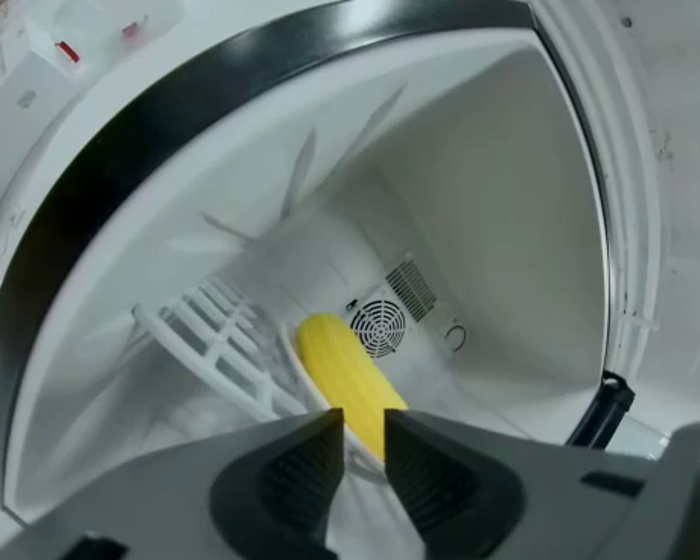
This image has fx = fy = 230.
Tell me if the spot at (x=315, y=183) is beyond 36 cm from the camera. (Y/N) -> N
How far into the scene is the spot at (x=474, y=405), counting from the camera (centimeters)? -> It's roughly 28.3 cm from the lens.
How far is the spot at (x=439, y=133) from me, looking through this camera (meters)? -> I'd say 0.171 m.
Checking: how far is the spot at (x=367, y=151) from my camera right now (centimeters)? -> About 16.8 cm.
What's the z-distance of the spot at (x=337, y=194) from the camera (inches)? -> The spot at (x=337, y=194) sits about 10.2 in away.
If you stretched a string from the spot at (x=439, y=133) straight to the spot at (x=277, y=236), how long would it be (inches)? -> Just about 7.4 in.
